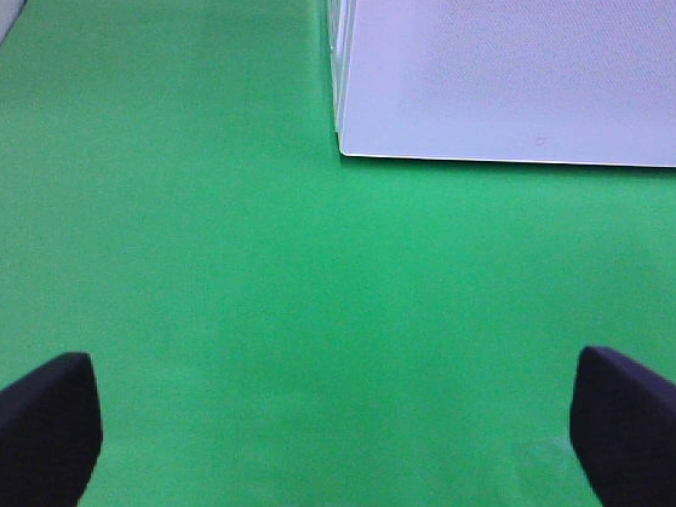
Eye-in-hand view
depth of the point at 252,148: 52.6 centimeters
the point at 116,161 depth value: 50.3 centimeters
nearer item, the point at 200,488 vs the point at 34,75: the point at 200,488
